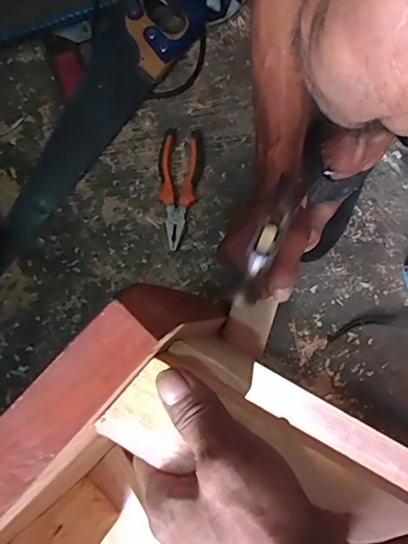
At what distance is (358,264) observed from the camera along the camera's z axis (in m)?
0.597

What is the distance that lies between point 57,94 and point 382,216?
0.484 meters

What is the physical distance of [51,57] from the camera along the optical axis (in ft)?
2.218

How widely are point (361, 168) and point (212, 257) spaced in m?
0.223

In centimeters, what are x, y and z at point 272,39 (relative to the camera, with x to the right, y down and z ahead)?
(6.2, -21.3, 40.3)

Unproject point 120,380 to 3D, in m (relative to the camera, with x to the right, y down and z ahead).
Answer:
(-0.045, 0.059, 0.274)

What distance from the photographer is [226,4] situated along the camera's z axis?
64.2 cm

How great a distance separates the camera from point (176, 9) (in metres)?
0.637

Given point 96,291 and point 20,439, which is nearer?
point 20,439

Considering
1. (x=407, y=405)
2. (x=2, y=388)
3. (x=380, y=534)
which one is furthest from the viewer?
(x=2, y=388)

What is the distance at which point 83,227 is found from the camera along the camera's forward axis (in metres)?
0.640

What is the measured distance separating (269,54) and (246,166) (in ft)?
0.743

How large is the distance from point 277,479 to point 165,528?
0.206 ft

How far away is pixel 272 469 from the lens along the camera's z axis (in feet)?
0.801

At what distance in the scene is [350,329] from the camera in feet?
1.916

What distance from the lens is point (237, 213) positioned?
0.619 meters

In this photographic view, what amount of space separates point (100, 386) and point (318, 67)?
0.207 meters

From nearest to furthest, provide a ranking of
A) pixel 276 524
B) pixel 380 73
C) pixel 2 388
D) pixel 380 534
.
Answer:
1. pixel 380 73
2. pixel 276 524
3. pixel 380 534
4. pixel 2 388

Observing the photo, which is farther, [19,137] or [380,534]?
[19,137]

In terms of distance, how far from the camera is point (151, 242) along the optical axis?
2.061 ft

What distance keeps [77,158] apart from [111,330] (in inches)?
17.17

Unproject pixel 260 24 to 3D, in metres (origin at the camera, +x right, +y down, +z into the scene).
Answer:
(0.052, -0.227, 0.406)

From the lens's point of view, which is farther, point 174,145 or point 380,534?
point 174,145
